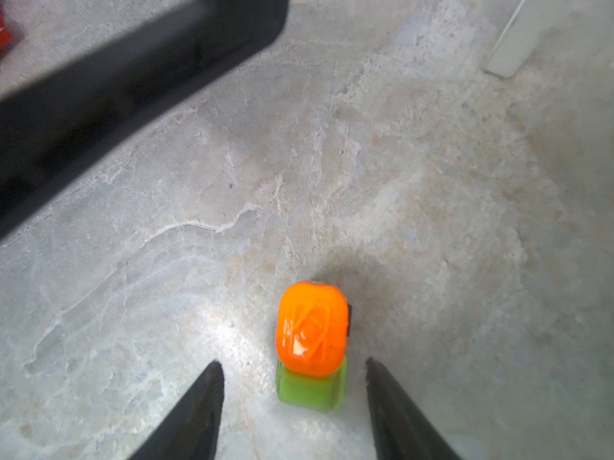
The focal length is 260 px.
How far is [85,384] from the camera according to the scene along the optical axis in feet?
0.462

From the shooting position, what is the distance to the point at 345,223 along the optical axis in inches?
5.02

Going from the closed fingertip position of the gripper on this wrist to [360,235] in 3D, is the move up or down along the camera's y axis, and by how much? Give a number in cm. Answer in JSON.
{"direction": "up", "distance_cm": 4.8}

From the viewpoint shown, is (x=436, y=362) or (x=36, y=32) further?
(x=36, y=32)

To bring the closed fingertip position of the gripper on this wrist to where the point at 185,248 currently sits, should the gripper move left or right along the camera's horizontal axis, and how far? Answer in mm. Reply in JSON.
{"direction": "left", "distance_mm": 61}

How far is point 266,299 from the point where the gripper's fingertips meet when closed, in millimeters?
42

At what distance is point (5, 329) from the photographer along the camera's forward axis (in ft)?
0.504

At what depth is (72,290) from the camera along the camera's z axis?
0.488 feet

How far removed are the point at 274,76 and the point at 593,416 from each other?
0.198 metres

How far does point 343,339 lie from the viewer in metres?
0.090

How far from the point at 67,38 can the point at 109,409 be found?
22.8 cm

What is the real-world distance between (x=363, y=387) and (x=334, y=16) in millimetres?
177

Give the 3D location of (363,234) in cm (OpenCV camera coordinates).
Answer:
(2.7, 0.2, 12.6)

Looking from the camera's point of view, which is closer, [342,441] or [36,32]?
[342,441]

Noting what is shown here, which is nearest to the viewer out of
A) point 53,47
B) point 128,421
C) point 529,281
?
point 529,281

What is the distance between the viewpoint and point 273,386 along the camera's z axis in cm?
12.4

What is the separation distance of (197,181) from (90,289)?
0.088 m

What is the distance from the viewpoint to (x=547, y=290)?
112 millimetres

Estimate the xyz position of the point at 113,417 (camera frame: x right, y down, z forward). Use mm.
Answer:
(-105, 96, 136)

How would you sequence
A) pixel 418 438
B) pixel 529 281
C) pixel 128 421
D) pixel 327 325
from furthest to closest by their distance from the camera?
pixel 128 421 > pixel 529 281 > pixel 327 325 > pixel 418 438

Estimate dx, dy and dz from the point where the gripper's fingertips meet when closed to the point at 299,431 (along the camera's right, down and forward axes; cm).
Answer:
(0.2, 3.8, 2.6)

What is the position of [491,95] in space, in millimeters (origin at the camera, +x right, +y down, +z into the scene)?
(85, -58, 123)

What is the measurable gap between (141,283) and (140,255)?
1.5 centimetres

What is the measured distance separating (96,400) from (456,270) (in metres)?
0.198

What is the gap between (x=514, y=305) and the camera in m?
0.113

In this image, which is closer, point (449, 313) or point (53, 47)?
point (449, 313)

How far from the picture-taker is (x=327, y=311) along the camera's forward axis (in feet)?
0.295
